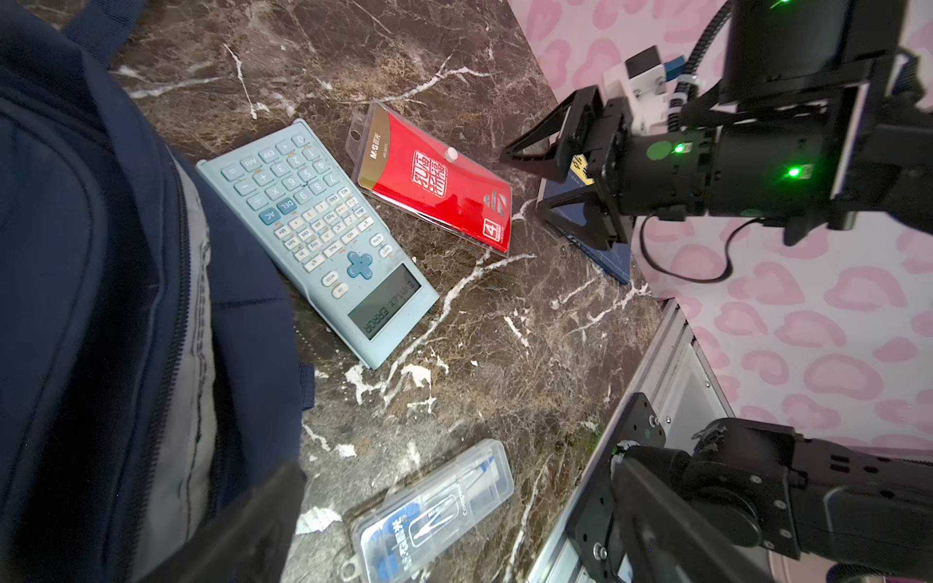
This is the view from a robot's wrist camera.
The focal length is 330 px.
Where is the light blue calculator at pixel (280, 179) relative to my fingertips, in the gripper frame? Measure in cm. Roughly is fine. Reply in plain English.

Move the gripper 11 centimeters to the left, 5 centimeters up and 17 centimeters forward.

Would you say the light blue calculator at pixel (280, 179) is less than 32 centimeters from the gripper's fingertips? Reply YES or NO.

YES

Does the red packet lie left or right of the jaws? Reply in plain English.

Left, that's it.

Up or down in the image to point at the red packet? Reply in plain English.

Needs to go up.

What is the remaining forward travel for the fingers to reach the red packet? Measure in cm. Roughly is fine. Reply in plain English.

Approximately 25 centimeters.

